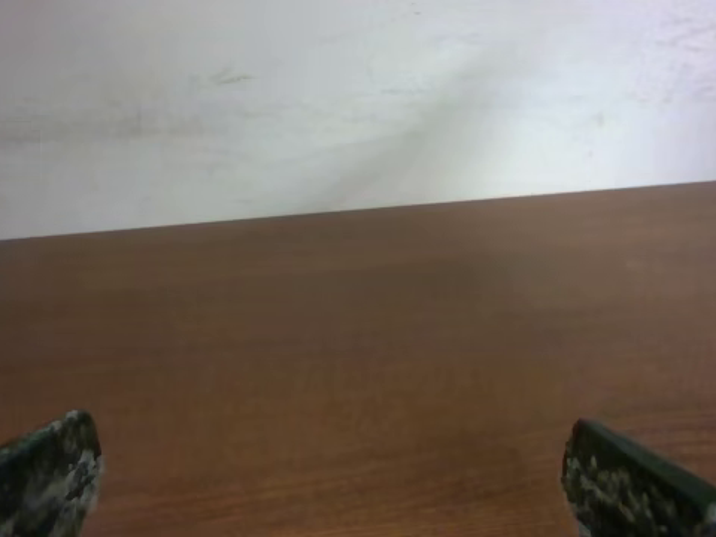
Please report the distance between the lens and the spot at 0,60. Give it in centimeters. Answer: Its depth is about 49.9 cm.
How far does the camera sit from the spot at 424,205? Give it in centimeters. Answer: I'd say 64.2 cm.
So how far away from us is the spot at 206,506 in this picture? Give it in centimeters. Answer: About 26.9 cm from the camera.
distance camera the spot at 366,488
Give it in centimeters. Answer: Roughly 27.9 cm.
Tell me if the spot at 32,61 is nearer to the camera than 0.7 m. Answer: Yes
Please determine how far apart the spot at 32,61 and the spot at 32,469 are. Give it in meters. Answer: Roughly 0.584 m.
